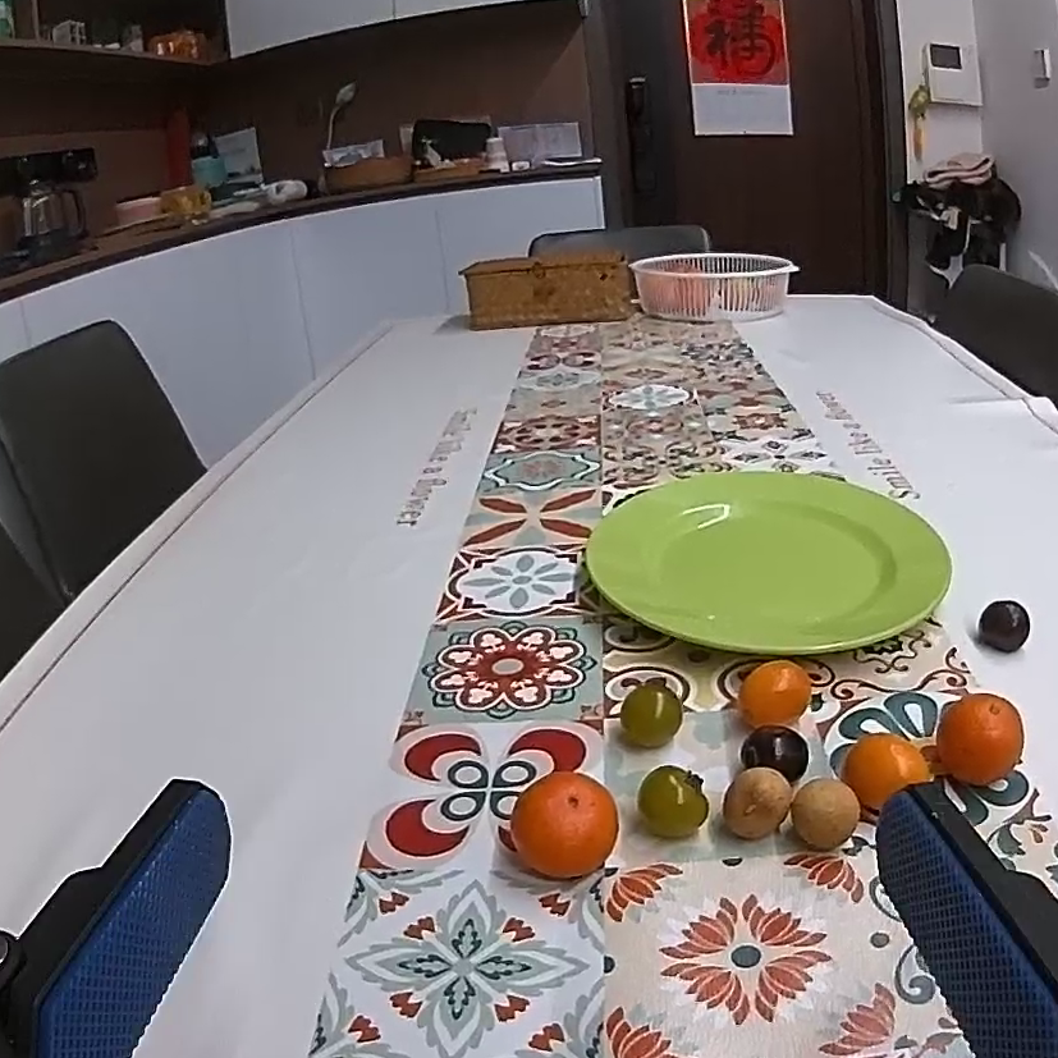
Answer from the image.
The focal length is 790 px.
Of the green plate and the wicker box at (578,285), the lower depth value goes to the green plate.
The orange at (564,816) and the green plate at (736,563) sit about 9.6 inches from each other.
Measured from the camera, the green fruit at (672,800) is 11.4 inches away.
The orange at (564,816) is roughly 1.6 inches across.
